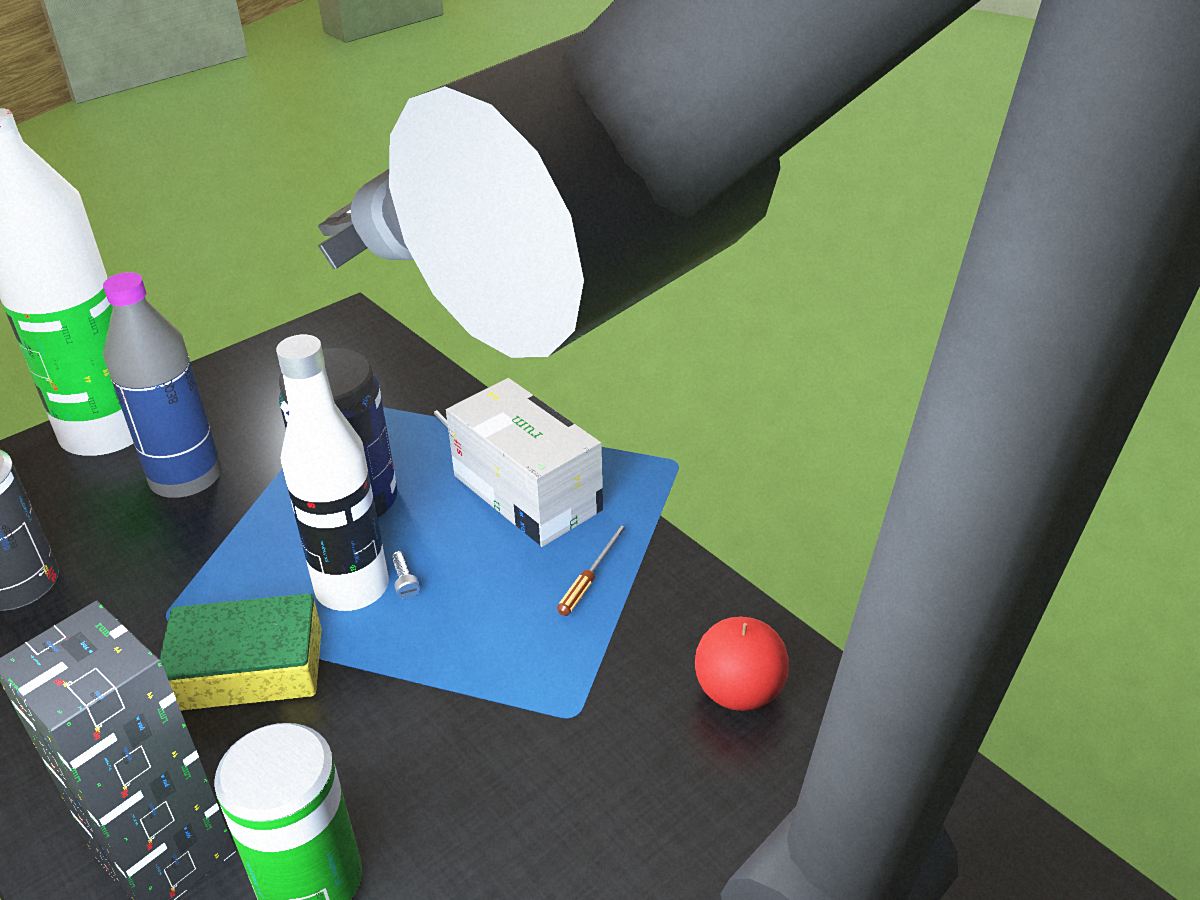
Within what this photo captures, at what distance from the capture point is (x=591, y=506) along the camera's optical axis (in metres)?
0.988

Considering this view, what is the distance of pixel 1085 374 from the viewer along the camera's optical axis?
13.57 inches

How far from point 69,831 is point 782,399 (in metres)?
1.627

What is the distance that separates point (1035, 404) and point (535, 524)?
2.083ft

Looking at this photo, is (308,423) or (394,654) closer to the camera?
(308,423)

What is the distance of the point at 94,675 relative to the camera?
62.8 cm

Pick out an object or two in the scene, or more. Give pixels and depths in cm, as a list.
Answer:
- sponge (242, 651): 83.4 cm

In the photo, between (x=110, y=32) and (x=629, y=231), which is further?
(x=110, y=32)

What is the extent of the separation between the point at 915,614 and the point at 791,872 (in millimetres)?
218

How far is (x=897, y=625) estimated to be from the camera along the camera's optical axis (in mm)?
446

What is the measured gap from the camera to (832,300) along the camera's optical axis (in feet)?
8.089

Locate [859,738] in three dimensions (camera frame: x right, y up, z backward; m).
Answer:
(0.111, -0.124, -0.498)

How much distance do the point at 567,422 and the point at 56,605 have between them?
0.437 meters

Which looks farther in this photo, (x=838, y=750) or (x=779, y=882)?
(x=779, y=882)

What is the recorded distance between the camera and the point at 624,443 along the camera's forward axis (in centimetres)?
210.6

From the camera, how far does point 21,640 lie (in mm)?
902

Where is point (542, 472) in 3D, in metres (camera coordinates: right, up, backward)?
(-0.046, -0.018, -0.926)

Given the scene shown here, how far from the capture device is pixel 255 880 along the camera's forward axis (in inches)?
27.07
